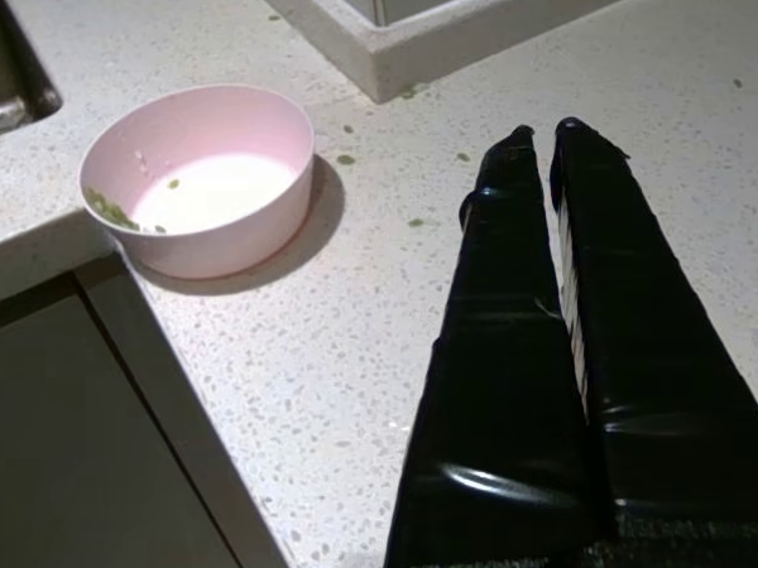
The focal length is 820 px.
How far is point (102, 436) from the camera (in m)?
0.591
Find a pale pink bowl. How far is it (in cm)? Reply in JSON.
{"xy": [217, 139], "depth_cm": 48.0}
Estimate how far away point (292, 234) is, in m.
0.437
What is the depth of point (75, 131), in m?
0.511
